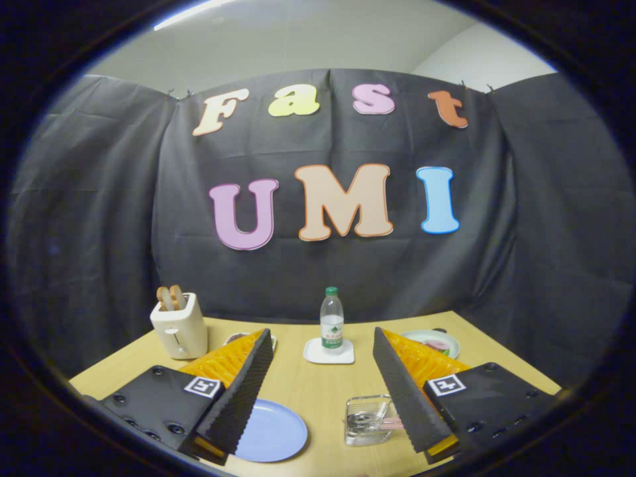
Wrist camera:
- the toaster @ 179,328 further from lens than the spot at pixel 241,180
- no
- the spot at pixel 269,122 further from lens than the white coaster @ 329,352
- yes
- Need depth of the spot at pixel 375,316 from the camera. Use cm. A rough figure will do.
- about 79 cm
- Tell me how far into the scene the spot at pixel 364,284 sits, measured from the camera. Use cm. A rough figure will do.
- about 80 cm
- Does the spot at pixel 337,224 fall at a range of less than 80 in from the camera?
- yes
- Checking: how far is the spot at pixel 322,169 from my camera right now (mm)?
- about 836 mm
